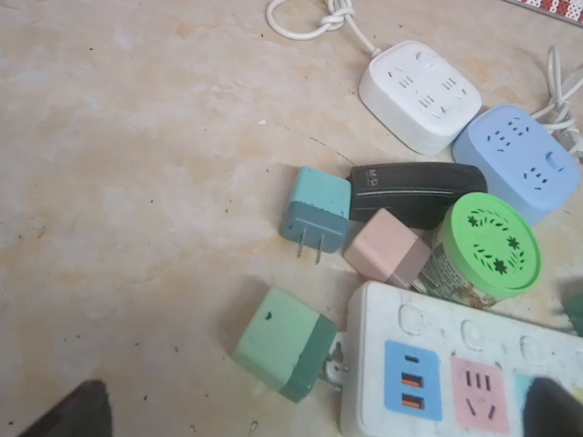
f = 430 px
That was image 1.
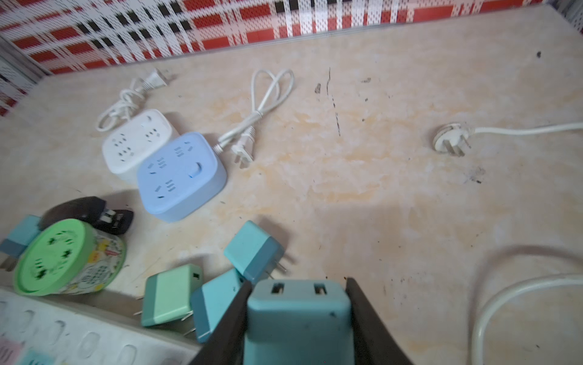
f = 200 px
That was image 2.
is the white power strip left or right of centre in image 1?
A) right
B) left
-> A) right
